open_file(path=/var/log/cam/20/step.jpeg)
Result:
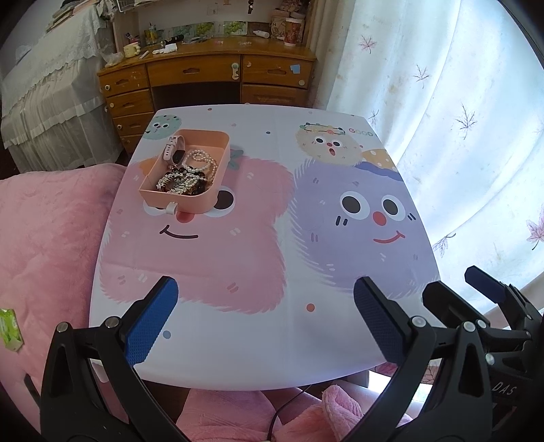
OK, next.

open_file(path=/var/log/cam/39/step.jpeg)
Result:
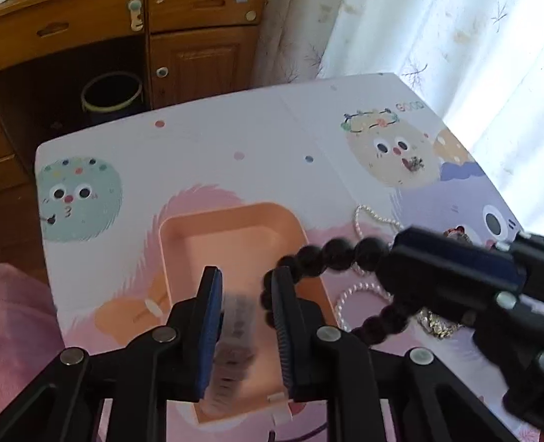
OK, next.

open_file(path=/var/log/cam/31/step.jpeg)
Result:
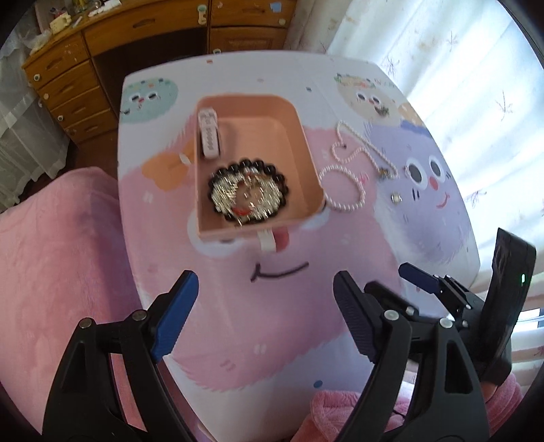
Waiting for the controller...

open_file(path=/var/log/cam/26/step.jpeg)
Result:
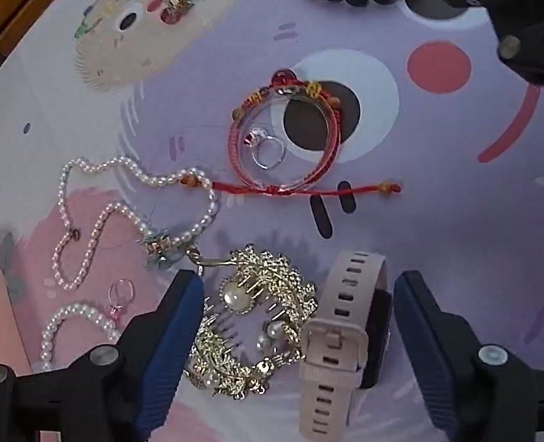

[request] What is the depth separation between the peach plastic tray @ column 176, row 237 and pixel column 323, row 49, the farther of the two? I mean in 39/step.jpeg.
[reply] About 37.1 cm.
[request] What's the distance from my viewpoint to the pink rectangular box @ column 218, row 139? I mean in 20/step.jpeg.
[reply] The pink rectangular box @ column 218, row 139 sits about 42.8 cm away.
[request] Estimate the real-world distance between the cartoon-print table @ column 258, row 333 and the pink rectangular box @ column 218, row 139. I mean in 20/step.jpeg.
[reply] It comes to 38.3 cm.
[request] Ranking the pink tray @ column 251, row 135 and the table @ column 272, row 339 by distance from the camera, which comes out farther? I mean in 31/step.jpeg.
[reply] The pink tray sits farther back.
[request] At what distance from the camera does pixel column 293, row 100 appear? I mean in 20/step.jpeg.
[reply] 99.5 cm, roughly.
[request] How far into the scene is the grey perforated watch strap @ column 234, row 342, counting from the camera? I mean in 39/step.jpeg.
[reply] The camera is 26.4 cm from the grey perforated watch strap @ column 234, row 342.
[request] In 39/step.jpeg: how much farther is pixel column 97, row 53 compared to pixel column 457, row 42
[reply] That's about 26.8 cm.
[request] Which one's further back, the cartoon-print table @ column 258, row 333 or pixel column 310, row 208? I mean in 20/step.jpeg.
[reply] Pixel column 310, row 208 is the farther one.
